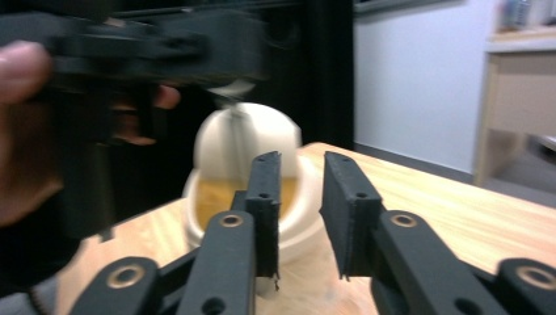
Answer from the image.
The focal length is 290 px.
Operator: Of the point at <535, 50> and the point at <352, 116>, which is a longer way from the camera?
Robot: point at <352, 116>
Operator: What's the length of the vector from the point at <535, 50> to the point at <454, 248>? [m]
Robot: 1.216
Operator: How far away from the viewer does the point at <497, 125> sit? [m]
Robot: 1.304
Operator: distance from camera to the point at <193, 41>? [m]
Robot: 0.111
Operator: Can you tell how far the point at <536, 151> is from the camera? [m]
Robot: 1.667
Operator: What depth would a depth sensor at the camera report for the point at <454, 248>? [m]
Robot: 0.355
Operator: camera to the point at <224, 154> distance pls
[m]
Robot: 0.234
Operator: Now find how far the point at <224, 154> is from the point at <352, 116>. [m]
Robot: 1.556
